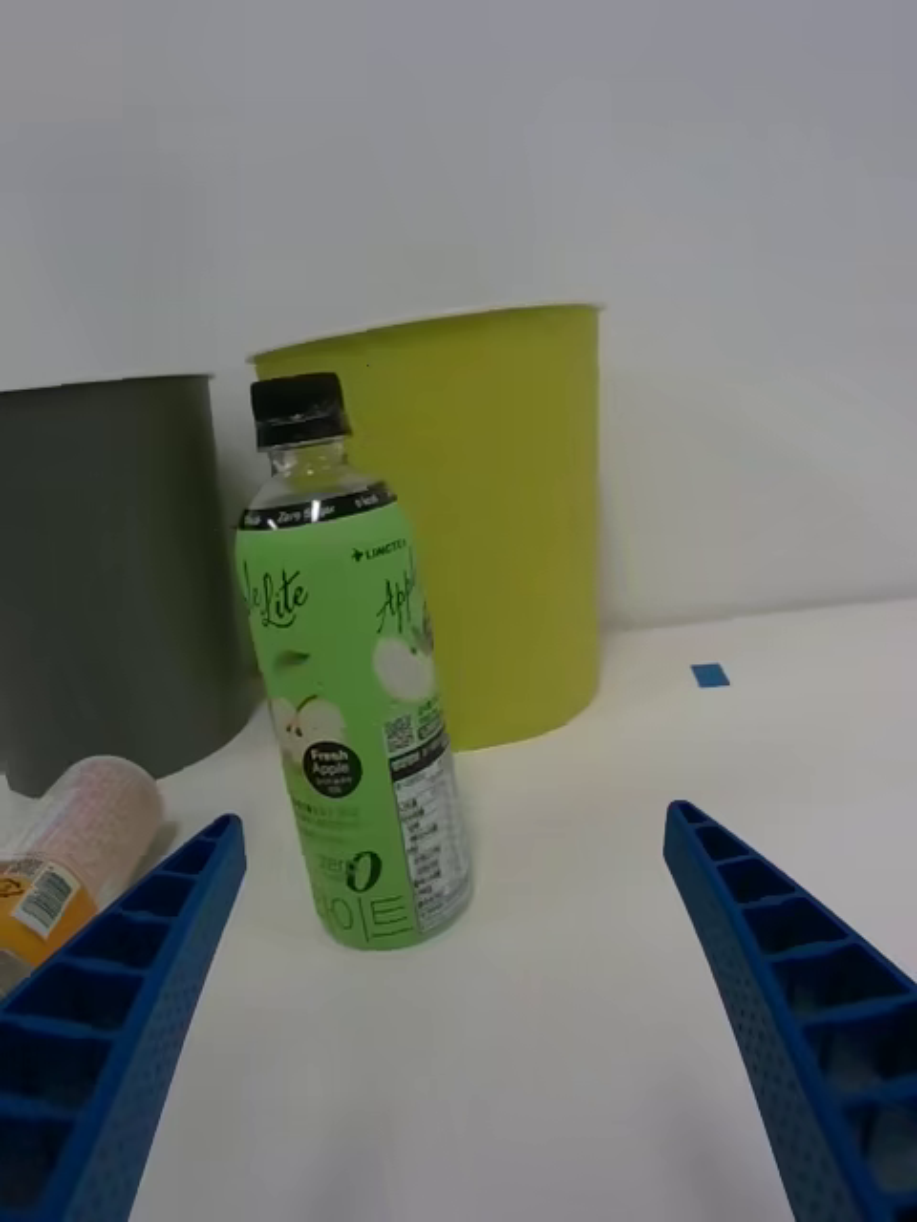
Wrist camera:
(1) Cutting the print down the middle and keeping only the right piece, would you still have most of the gray bin @ x=119, y=600?
Solution: no
(2) The gray bin @ x=119, y=600 sits toward which compass direction, west or east, if this photo was taken with the camera level and looking north?
Solution: west
